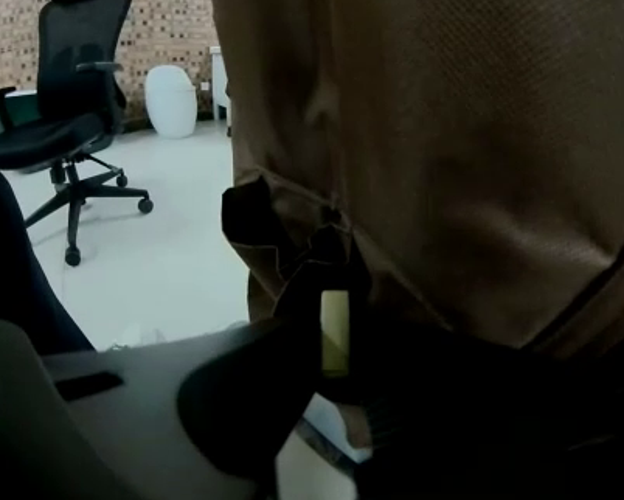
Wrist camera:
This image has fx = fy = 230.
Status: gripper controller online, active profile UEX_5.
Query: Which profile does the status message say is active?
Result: The active profile is UEX_5.
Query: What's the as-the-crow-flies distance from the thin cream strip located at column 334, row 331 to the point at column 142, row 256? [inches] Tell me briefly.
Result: Estimated: 37.0 inches.
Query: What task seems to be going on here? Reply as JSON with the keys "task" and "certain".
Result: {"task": "unclear, the camera is close to a large brown fabric-like item", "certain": false}
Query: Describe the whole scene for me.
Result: A large brown item that looks like fabric fills much of the right side, with dark shapes and part of a grey object in the foreground. Behind it on the left is a room with a pale floor, a black office chair on wheels and a rounded white container. The back wall has a patterned, tile-like surface in tan and brown tones.
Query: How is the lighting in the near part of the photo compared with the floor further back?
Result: Much darker up close
